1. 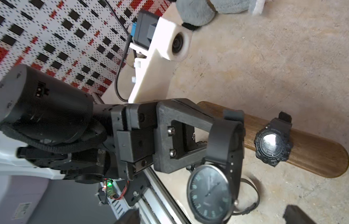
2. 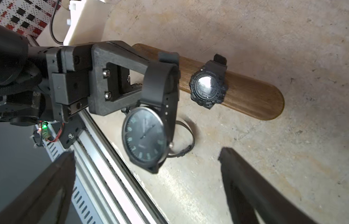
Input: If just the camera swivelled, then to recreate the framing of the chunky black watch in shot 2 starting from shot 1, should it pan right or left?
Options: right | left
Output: right
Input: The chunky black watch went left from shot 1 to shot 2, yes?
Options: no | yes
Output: yes
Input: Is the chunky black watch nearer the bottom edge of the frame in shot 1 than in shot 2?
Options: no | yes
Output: yes
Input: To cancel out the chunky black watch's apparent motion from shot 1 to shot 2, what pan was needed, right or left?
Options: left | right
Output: left
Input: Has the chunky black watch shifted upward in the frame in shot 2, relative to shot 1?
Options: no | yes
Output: yes
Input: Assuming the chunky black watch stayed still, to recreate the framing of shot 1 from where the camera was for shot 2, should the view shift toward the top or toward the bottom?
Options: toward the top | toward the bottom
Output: toward the top
